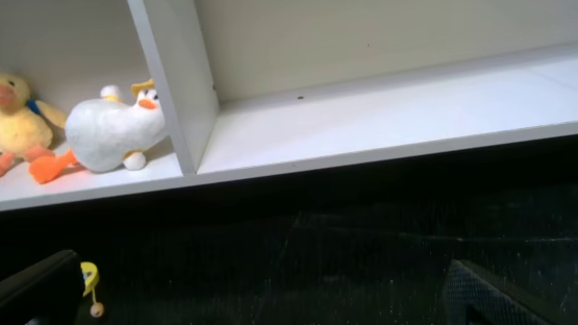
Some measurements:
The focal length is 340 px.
Which way would a fan aimed from the yellow duck plush seen at (23,132) at the white duck plush seen at (114,129) push the air, left or right as seen by the camera?
a: left
b: right
b
Turn the picture a quarter turn clockwise: would the white duck plush seen at (114,129) be above or below the yellow duck plush seen at (23,132)?
a: above
b: below
b
